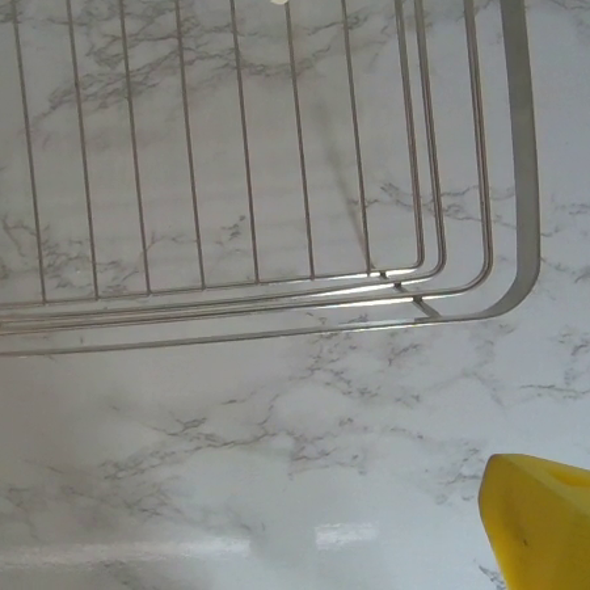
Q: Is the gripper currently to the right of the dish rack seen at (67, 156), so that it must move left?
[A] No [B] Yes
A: [B]
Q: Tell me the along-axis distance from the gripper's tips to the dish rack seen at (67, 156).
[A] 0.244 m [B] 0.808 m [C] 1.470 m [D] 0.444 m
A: [A]
